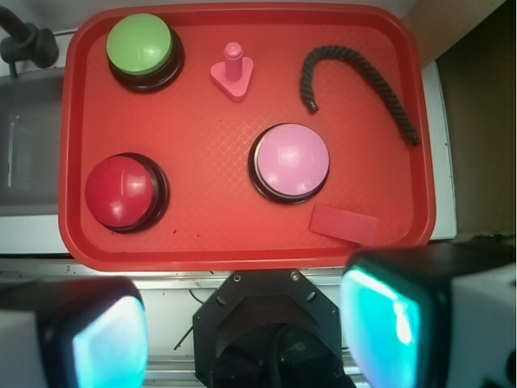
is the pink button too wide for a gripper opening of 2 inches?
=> yes
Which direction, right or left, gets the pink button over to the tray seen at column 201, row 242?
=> left
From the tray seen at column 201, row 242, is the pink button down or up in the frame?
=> up
